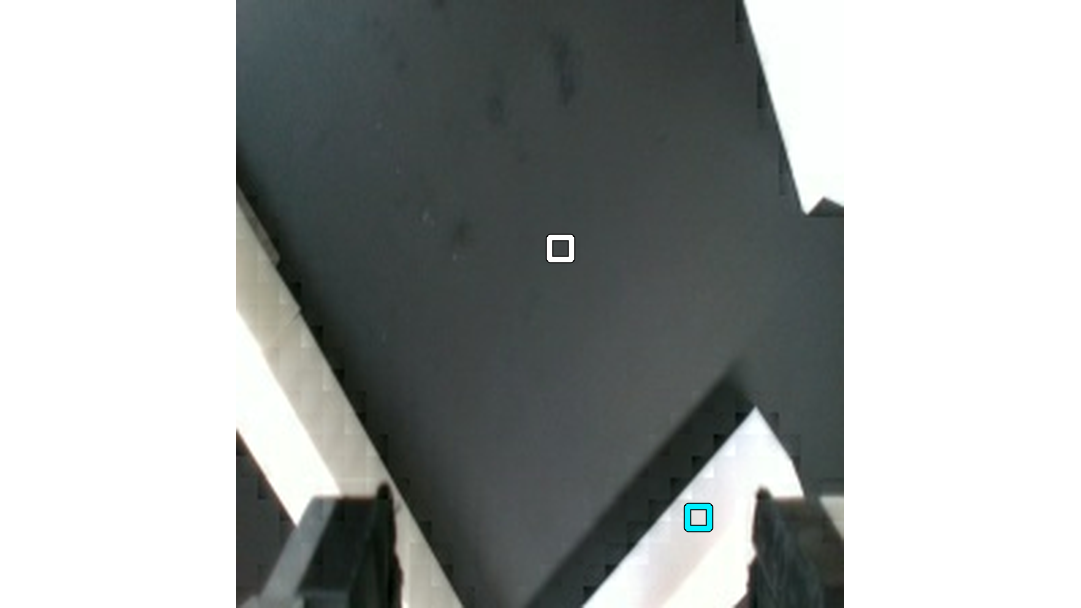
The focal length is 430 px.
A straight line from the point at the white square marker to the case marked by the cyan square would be 0.097 m long.
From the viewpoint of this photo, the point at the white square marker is 0.193 m away.
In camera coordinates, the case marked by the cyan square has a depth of 0.202 m.
